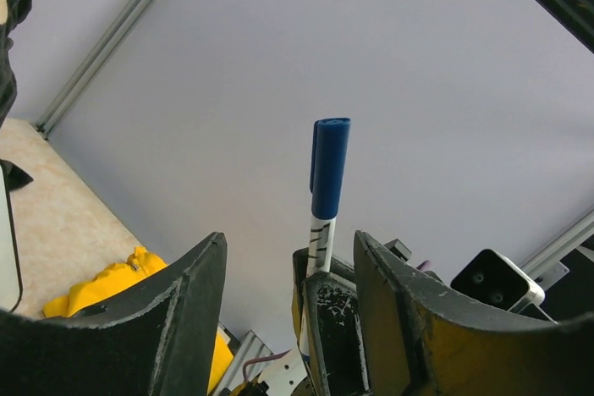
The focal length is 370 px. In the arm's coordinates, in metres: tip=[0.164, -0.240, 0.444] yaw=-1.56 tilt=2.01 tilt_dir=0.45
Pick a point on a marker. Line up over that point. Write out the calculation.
Marker: at (332, 129)
Where the gripper would land: (289, 240)
Error right in the picture ≈ -0.020 m (measured in the arm's xy plane; from this camera angle, the point appears right of the landing spot)
Error up in the picture ≈ -0.012 m (measured in the arm's xy plane; from this camera angle, the point appears above the landing spot)
Picture right, in the arm's axes = (cos(yaw), sin(yaw)) = (cos(-1.56), sin(-1.56)) = (0.011, -1.000)
Picture up, in the arm's axes = (-sin(yaw), cos(yaw)) = (1.000, 0.011)
Move = error right × picture right + error up × picture up = -0.020 × (0.011, -1.000) + (-0.012) × (1.000, 0.011) = (-0.012, 0.020) m
Target = tip + move = (0.164, -0.240) + (-0.012, 0.020) = (0.152, -0.220) m
Length of the move = √((-0.012)² + 0.020²) = 0.023 m
Lined up before the move (within 0.02 m)? 0.023 ≥ 0.02, so no
